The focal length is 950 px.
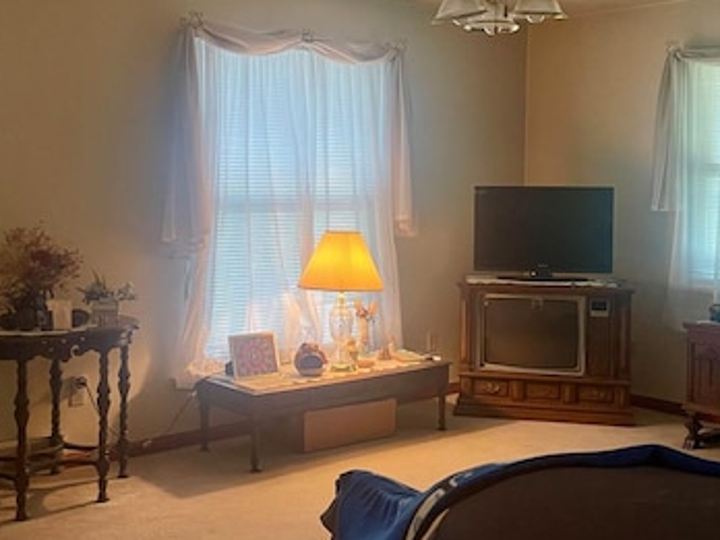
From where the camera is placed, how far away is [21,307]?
3.93 m

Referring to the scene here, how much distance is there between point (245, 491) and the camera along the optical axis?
14.2 ft

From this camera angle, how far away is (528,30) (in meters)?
6.49

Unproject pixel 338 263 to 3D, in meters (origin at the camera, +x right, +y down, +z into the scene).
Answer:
(-0.11, -0.04, 4.85)

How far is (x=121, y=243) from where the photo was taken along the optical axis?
183 inches

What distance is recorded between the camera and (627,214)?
6.09 metres

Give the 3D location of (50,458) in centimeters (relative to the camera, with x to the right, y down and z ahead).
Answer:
(-141, 85, 440)

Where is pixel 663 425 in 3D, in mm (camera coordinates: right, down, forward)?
(1758, 893, 5632)

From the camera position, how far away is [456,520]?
1.68 meters

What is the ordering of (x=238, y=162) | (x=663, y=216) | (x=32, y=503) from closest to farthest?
(x=32, y=503) < (x=238, y=162) < (x=663, y=216)

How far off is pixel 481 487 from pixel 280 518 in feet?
7.97

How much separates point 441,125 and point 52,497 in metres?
3.24

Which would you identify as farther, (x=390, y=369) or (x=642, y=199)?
(x=642, y=199)

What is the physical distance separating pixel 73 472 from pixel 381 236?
2176mm

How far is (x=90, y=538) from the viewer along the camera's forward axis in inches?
147

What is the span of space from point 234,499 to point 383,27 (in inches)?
115

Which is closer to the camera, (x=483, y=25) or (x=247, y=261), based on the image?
(x=483, y=25)

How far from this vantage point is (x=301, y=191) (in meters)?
5.24

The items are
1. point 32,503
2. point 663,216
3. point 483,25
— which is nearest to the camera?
point 483,25

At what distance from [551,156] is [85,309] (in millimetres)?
3430

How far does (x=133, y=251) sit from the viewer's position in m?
4.69

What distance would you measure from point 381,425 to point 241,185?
4.89 ft

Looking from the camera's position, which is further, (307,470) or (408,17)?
(408,17)
